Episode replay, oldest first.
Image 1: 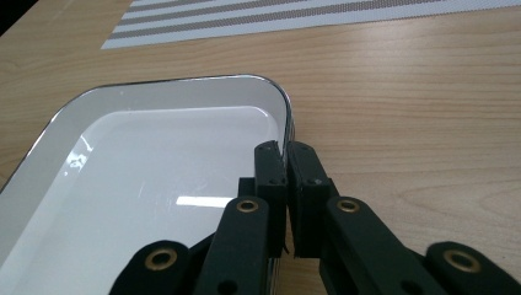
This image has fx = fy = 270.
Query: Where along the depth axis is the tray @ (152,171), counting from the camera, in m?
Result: 0.163 m
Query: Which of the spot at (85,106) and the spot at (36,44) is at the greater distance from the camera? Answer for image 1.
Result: the spot at (36,44)
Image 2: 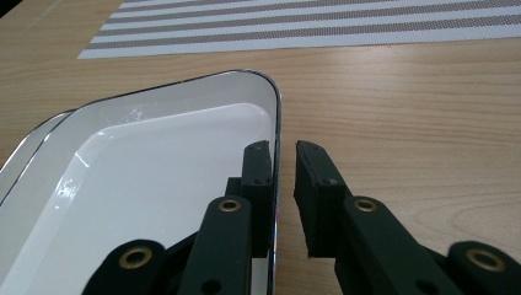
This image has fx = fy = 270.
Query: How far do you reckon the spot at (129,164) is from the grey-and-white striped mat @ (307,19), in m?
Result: 0.188 m
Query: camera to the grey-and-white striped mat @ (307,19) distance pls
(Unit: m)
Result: 0.235 m
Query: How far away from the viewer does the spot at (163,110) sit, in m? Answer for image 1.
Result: 0.188 m
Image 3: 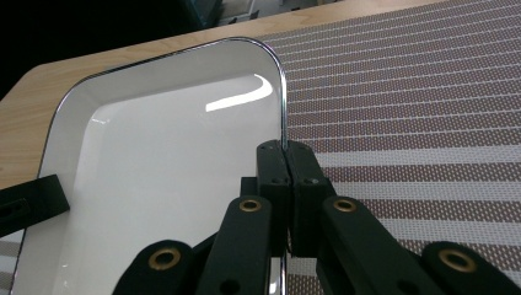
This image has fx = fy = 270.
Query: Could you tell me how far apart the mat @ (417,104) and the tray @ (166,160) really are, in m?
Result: 0.168 m
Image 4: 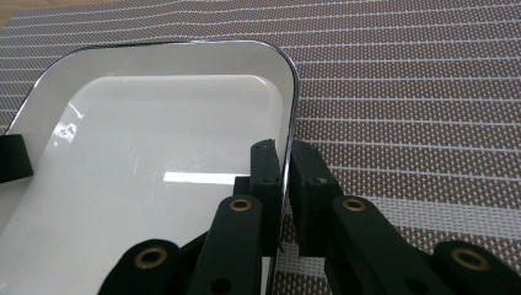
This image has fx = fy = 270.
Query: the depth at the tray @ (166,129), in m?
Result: 0.141 m
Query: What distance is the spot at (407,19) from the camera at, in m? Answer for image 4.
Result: 0.149 m
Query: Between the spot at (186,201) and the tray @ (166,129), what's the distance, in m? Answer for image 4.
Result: 0.047 m
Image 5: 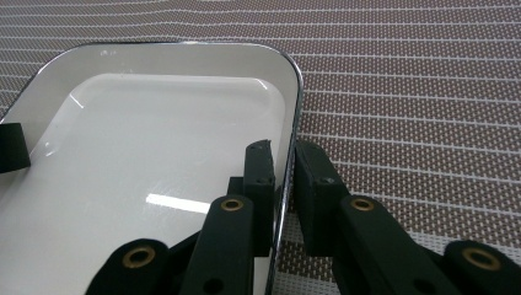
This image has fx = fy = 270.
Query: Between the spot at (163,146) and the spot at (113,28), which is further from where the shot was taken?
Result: the spot at (113,28)
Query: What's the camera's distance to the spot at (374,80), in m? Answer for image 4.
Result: 0.136 m
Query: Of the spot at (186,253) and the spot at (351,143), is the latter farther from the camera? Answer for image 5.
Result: yes
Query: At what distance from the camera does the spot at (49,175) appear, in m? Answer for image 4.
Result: 0.143 m
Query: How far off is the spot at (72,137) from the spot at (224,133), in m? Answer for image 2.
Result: 0.104 m
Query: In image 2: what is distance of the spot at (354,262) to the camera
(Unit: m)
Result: 0.067 m
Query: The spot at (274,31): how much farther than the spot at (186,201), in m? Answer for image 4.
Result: 0.055 m
